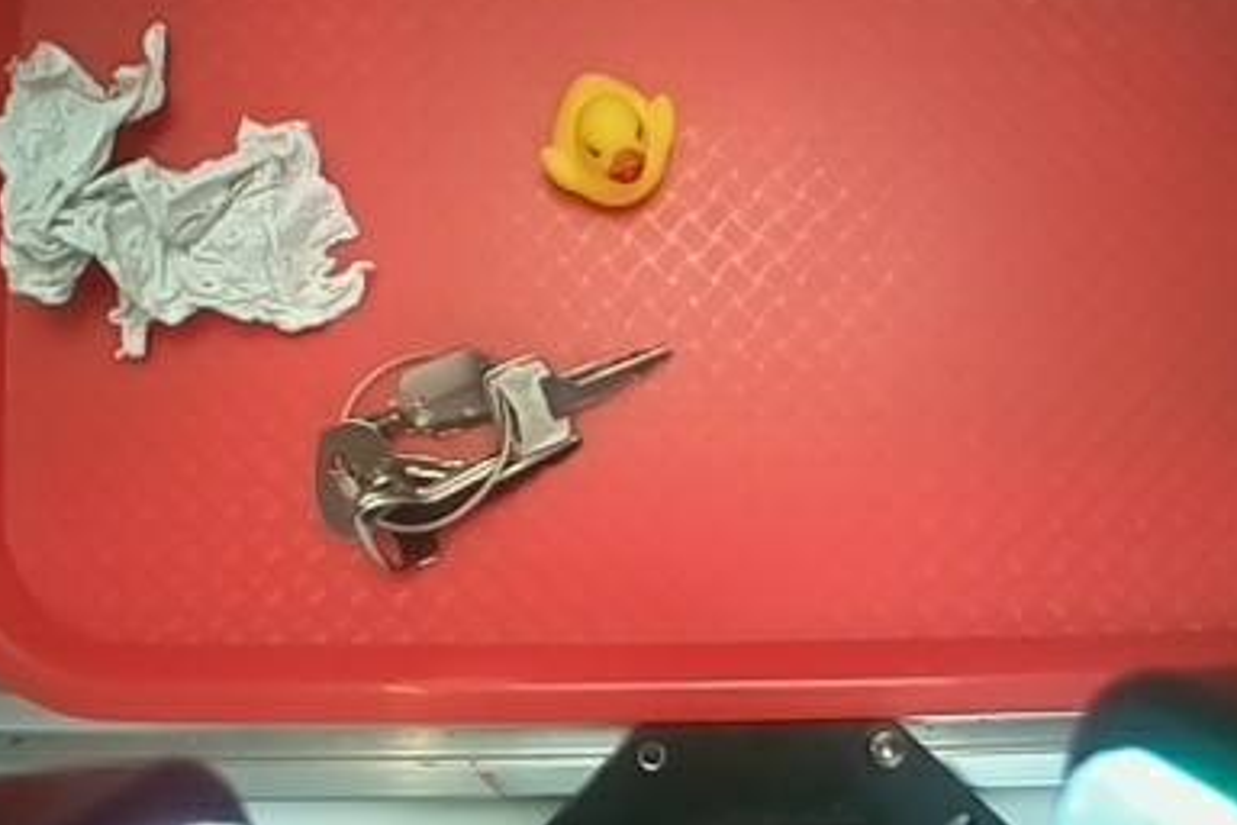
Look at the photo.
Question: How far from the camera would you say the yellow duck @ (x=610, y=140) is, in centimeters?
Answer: 27 centimeters

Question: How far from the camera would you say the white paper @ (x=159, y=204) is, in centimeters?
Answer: 26 centimeters

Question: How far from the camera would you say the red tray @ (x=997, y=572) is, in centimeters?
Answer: 28 centimeters

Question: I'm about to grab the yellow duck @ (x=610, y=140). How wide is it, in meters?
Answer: 0.03 meters

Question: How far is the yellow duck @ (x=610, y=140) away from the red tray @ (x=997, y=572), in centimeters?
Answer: 15 centimeters

